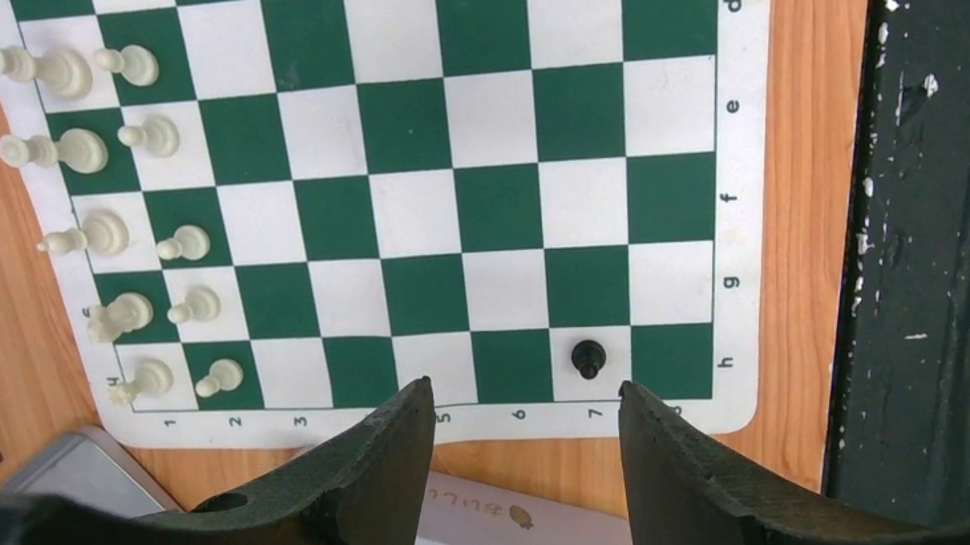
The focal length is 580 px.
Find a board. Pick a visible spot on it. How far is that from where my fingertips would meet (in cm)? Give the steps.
Where the fingertips would meet: at (525, 390), depth ≈ 14.9 cm
Board: at (464, 172), depth ≈ 24.8 cm
Forward = object depth - fingertip depth = 24.8 - 14.9 = 9.9 cm
Right of the fingertips ≈ -2.7 cm
Down from the fingertips ≈ -8.3 cm
Total distance = sqrt(forward^2 + right^2 + down^2) = sqrt(9.9^2 + (-2.7)^2 + (-8.3)^2) = 13.2 cm
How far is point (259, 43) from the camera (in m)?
0.240
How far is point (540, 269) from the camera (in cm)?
25.8
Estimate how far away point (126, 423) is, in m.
0.302
